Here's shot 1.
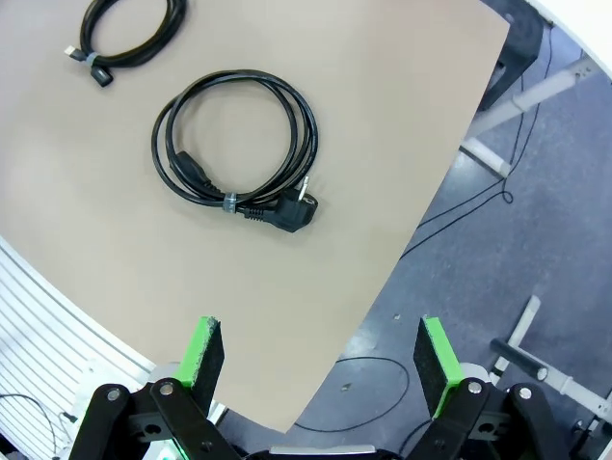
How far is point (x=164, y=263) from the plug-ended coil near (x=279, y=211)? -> ~5.4 inches
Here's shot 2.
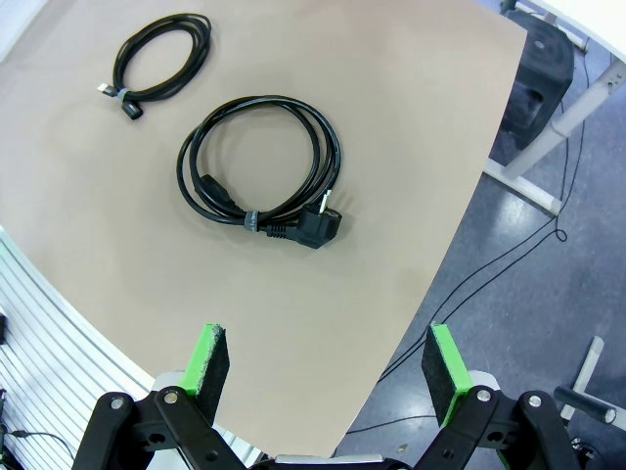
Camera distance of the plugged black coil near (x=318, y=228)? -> ~12.4 inches
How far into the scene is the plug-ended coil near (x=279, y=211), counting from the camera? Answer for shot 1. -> ~12.9 inches
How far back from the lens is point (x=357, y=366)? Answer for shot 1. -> ~49.9 inches
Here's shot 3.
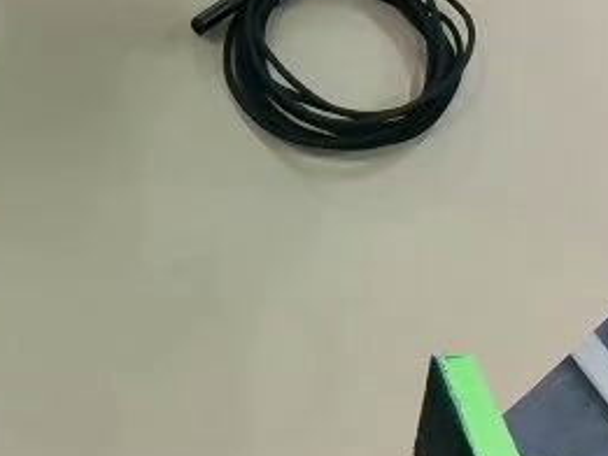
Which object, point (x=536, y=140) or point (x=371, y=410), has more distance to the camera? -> point (x=536, y=140)
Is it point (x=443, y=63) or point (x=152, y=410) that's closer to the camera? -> point (x=152, y=410)
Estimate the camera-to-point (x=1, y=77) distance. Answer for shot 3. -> ~17.4 inches
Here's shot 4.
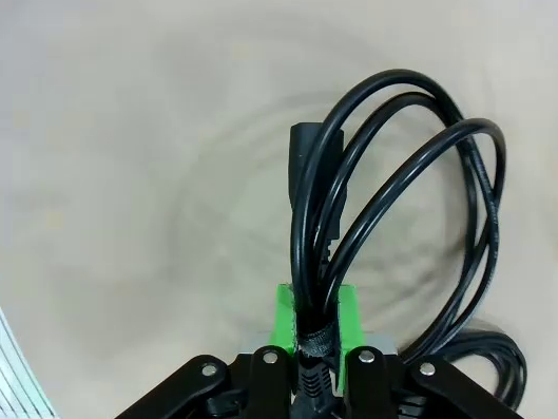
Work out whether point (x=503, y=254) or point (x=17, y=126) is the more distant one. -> point (x=503, y=254)
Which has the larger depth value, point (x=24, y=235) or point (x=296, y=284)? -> point (x=24, y=235)
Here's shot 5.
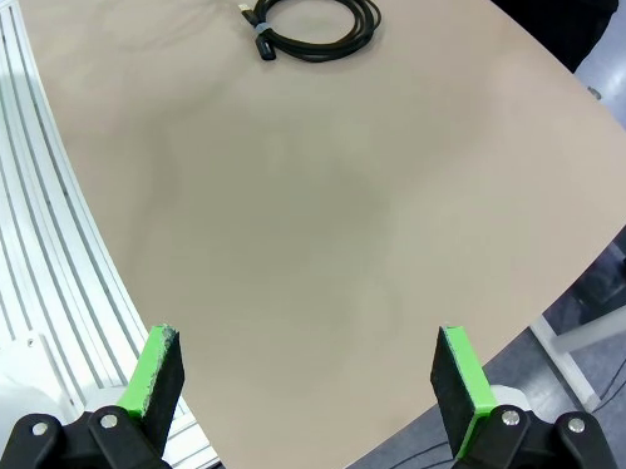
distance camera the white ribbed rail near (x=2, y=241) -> ~21.4 inches
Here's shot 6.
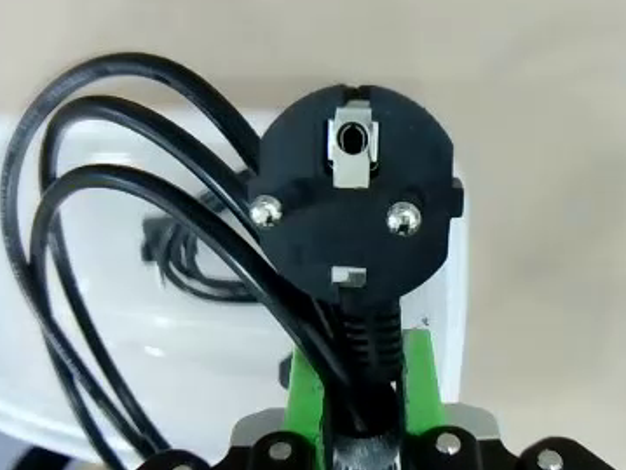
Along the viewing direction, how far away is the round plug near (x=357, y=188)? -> ~4.2 inches
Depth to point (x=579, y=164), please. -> ~13.5 inches
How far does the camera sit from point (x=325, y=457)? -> ~4.7 inches
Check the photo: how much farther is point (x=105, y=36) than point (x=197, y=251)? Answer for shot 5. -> ~4.3 inches
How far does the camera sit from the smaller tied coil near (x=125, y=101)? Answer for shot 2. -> ~15.0 inches
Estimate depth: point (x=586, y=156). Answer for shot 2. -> ~45.3 inches
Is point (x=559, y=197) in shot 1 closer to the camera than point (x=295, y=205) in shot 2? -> no
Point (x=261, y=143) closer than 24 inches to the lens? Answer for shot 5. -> yes
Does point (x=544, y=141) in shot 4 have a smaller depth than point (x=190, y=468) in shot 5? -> yes
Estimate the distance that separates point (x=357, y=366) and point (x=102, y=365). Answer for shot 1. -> ~39.2 inches
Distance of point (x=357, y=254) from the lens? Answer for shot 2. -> ~13.2 inches
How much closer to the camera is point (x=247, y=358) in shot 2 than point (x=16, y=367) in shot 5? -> 5.2 inches
